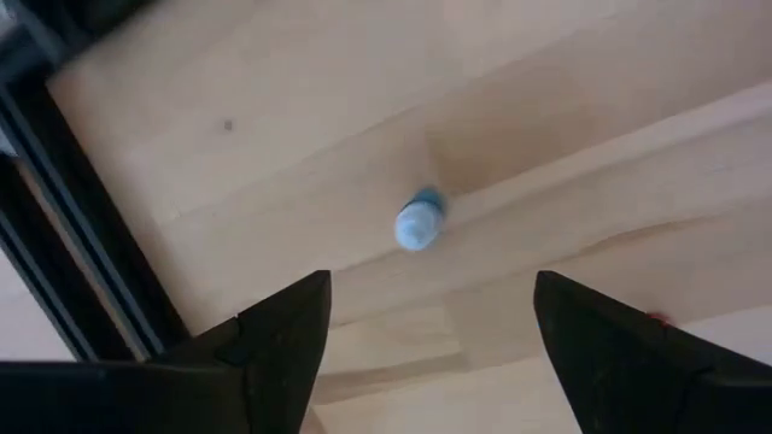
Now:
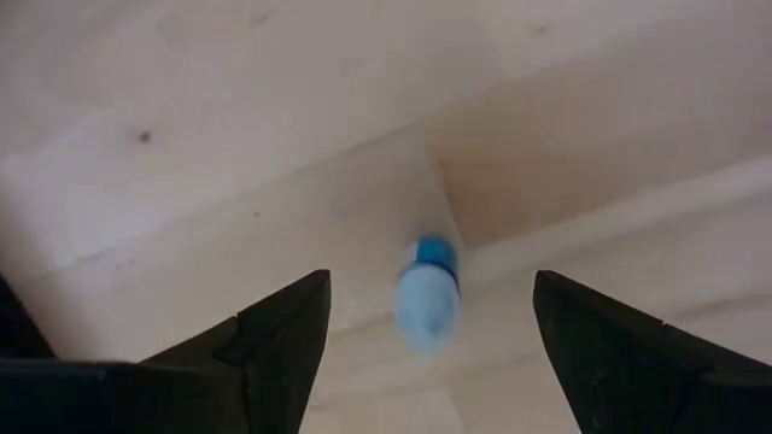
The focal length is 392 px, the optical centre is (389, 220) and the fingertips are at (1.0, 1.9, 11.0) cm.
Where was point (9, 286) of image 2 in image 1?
[133, 236]
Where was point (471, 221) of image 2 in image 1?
[453, 175]
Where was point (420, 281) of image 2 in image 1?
[413, 211]
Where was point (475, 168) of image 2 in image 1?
[455, 138]
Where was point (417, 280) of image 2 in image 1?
[411, 211]
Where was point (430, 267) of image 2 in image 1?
[421, 203]
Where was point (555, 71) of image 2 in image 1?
[508, 69]
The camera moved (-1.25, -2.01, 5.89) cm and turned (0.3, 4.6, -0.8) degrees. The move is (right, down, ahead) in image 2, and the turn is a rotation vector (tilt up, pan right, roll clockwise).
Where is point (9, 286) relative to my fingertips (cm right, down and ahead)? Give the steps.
In image 1: (133, 236)
Lens distortion: small
Corrected for the turn = (133, 236) rotated by (-0.3, -4.6, 0.8) degrees = (85, 235)
Shift in x = 85 - 9 = 76 px
Pixels from centre = 85 - 389 = -304 px
Depth = (focal length * move right - pixels from centre * move ahead) / shift = (392 * (-1.25) - (-304) * 5.89) / 76 = (-490 - (-1790.56)) / 76 = 1300.56 / 76 = 17.1 cm
Right of the camera: about -16.8 cm
Down from the camera: about 2.9 cm
Offset = (right, down, depth) - fingertips = (-16.8, 2.9, 17.1) - (1.0, 1.9, 11.0) = (-17.8, 1.0, 6.1) cm
Between the fingers? no
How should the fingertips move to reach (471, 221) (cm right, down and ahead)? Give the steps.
In image 1: (453, 175)
Lens distortion: small
Corrected for the turn = (453, 175) rotated by (-0.3, -4.6, 0.8) degrees = (422, 178)
Shift in x = 422 - 471 = -49 px
Pixels from centre = 422 - 389 = 33 px
Depth = (focal length * move right - pixels from centre * move ahead) / shift = (392 * (-1.25) - 33 * 5.89) / (-49) = (-490 - 194.37) / (-49) = -684.37 / (-49) = 14.0 cm
Right of the camera = (x - centre x) * depth / focal length = (471 - 389) * 14.0 / 392 = 2.9 cm
Down from the camera = (y - centre y) * depth / focal length = (221 - 220) * 14.0 / 392 = 0.0 cm
Offset = (right, down, depth) - fingertips = (2.9, 0.0, 14.0) - (1.0, 1.9, 11.0) = (1.9, -1.9, 3.0) cm
Between the fingers? no
